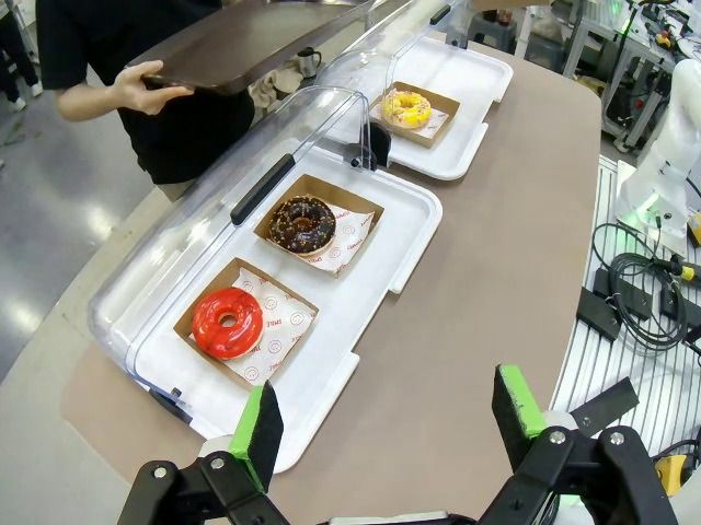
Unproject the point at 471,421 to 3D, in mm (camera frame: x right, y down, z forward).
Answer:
(168, 194, 469)

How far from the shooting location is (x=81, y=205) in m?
1.68

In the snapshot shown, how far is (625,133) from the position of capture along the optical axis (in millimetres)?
1612

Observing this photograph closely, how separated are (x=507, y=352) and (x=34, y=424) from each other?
1.50 m

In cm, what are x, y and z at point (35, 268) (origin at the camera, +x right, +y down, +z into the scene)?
(-141.9, -1.2, 146.0)

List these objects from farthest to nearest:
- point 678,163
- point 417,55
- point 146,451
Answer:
1. point 417,55
2. point 678,163
3. point 146,451

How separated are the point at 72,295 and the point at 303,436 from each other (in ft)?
4.50

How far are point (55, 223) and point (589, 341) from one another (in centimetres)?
213.8

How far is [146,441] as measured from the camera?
42.6cm

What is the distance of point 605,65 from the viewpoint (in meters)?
1.57

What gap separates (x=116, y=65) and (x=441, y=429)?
783 mm

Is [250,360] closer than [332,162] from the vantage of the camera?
Yes

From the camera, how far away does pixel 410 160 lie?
0.67 metres

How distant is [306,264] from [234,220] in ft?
0.38

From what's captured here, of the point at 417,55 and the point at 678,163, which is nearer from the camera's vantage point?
the point at 678,163

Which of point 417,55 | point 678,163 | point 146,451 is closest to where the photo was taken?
point 146,451

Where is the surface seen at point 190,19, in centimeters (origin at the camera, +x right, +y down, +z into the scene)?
(-27.6, -46.0, 58.6)

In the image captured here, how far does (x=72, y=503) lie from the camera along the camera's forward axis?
3.082ft

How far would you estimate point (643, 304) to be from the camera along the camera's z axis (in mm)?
602

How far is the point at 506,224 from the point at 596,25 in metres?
1.37

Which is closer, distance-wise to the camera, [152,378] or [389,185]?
[152,378]

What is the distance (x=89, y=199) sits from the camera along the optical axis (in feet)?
5.58

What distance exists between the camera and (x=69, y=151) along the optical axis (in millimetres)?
1878
